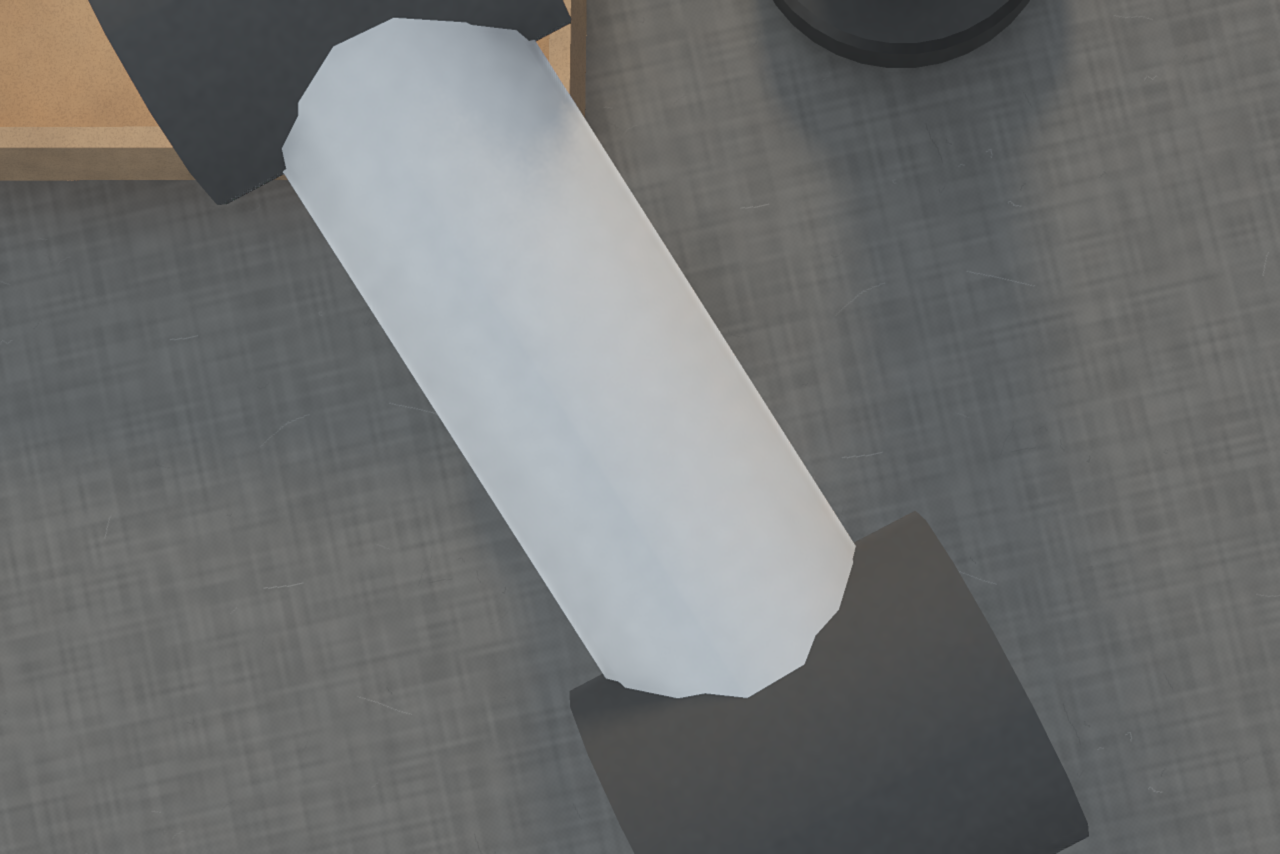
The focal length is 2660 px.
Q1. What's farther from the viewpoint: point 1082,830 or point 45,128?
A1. Point 45,128.

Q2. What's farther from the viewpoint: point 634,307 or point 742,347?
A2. Point 742,347.

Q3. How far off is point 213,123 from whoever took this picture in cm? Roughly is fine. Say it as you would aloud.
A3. Fifty-nine centimetres.

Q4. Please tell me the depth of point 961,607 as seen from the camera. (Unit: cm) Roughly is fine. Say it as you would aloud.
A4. Fifty-nine centimetres.

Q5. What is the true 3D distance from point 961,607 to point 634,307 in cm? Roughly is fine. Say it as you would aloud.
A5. Ten centimetres.

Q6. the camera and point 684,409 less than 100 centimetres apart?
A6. Yes.

